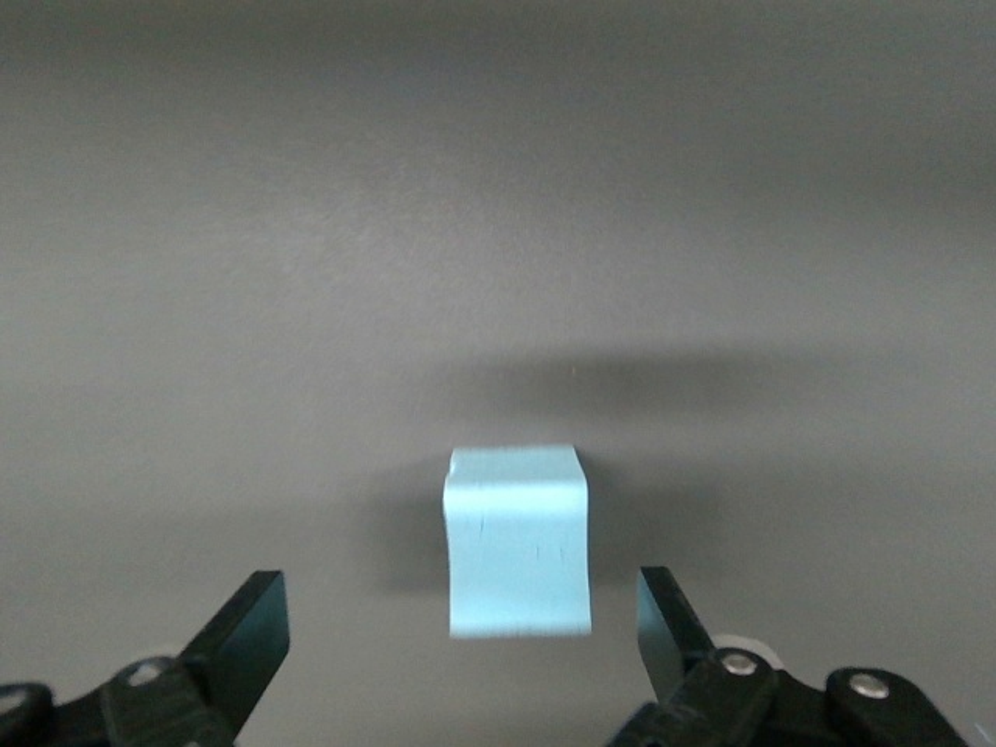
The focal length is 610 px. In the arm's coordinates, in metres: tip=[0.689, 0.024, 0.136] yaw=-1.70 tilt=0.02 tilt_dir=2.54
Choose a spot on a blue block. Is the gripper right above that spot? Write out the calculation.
Blue block: at (514, 501)
Spot straight below the gripper: (477, 524)
Gap right in the picture ≈ 0.014 m
Gap up in the picture ≈ 0.009 m
Picture right, in the arm's axes = (cos(yaw), sin(yaw)) = (cos(-1.70), sin(-1.70)) = (-0.129, -0.992)
Picture up, in the arm's axes = (-sin(yaw), cos(yaw)) = (0.992, -0.129)
Move = gap right * picture right + gap up * picture up = 0.014 * (-0.129, -0.992) + 0.009 * (0.992, -0.129) = (0.007, -0.015) m
New position = tip + move = (0.689, 0.024) + (0.007, -0.015) = (0.696, 0.009) m
Distance to move = sqrt(0.007^2 + (-0.015)^2) = 0.017 m
Lined up (within 0.02 m)? 0.017 < 0.02, so yes
